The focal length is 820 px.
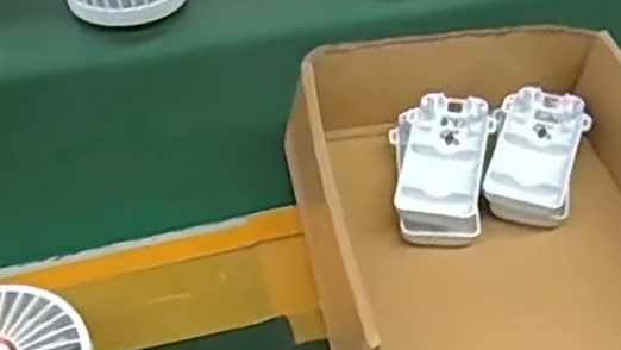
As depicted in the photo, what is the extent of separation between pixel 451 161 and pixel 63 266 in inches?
8.88

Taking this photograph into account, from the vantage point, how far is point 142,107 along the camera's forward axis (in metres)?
0.628

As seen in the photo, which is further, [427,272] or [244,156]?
[244,156]

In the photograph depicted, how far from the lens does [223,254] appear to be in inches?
18.22

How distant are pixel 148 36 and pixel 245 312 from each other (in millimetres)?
270

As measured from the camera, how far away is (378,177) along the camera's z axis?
1.579 feet

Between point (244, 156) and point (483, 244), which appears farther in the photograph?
point (244, 156)

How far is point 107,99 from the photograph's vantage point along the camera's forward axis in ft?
2.030

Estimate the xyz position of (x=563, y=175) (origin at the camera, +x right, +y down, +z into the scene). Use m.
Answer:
(0.144, 0.000, 0.463)

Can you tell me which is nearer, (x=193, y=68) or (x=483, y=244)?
(x=483, y=244)

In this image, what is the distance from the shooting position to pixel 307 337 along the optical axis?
429 mm

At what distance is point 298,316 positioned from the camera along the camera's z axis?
1.435ft

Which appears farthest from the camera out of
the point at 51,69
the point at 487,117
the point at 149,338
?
the point at 51,69

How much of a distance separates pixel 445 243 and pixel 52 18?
0.339 m

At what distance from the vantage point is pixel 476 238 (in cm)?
46.5

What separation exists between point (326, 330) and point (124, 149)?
267 millimetres

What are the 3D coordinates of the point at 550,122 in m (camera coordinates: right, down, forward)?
(0.149, -0.033, 0.505)

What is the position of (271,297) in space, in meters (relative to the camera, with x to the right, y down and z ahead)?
(-0.021, 0.066, 0.446)

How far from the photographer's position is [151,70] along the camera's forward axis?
0.628 meters

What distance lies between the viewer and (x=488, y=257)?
46.1 cm

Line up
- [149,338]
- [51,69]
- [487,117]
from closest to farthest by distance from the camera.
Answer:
[149,338]
[487,117]
[51,69]

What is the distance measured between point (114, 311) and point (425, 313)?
0.164 metres

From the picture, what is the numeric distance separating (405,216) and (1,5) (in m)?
0.352
